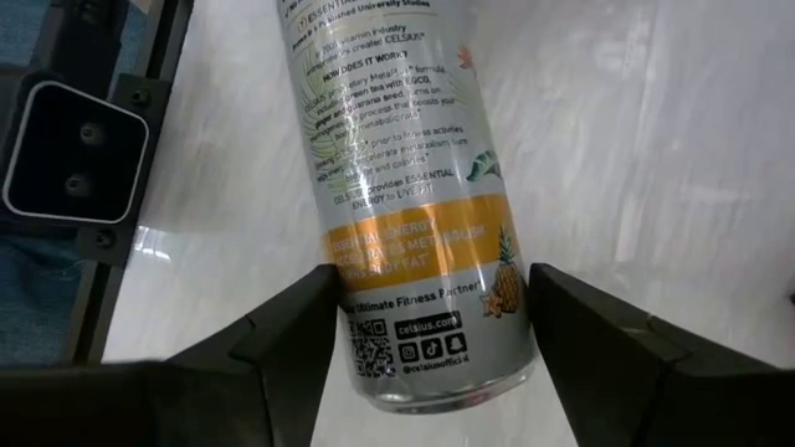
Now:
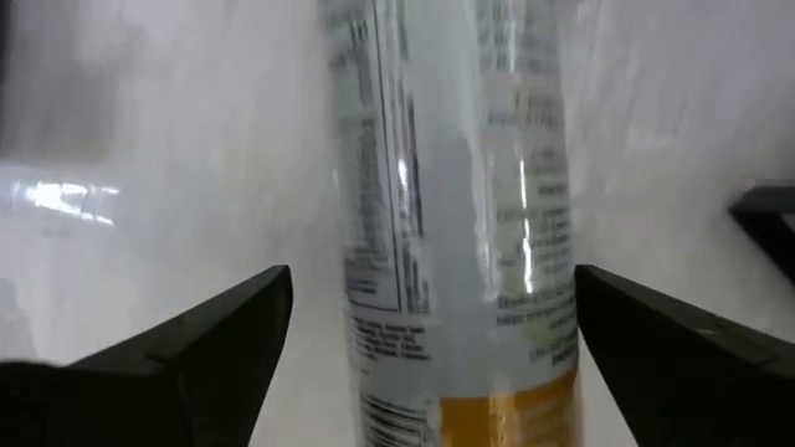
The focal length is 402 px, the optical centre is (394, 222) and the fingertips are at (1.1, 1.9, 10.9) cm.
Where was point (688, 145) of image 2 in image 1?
[753, 210]
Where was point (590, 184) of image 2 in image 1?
[640, 246]
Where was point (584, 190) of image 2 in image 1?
[633, 254]
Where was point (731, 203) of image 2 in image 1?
[794, 289]
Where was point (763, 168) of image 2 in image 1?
out of view
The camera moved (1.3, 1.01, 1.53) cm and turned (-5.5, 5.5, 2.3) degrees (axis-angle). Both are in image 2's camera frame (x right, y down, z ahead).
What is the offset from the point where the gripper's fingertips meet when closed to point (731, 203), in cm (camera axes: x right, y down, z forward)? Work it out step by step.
Same point in image 1: (794, 289)
Lens distortion: small
Without the rotation = (794, 289) rotated by (5.5, -5.5, -2.3) degrees = (722, 232)
Disparity in y = 232 − 203 = 29 px
Pixels from centre = 232 − 222 = 10 px
Depth = (focal length × move down − pixels from centre × move ahead) ÷ disparity = (402 × 1.01 − 10 × 1.53) ÷ 29 = (406.02 − 15.3) ÷ 29 = 390.72 ÷ 29 = 13.5 cm
Right of the camera ≈ 11.5 cm
Down from the camera ≈ -0.7 cm
From the fingertips = (right, down, depth) − fingertips = (11.5, -0.7, 13.5) − (1.1, 1.9, 10.9) = (10.4, -2.6, 2.6) cm
Between the fingers? no
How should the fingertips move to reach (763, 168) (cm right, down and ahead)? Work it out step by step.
Same point in image 1: out of view, so can't triangulate
Estimated depth ≈ 13.9 cm
Right of the camera ≈ 13.0 cm
Down from the camera ≈ -1.9 cm
From the fingertips = (right, down, depth) − fingertips = (13.0, -1.9, 13.9) − (1.1, 1.9, 10.9) = (11.9, -3.8, 3.0) cm
Between the fingers? no
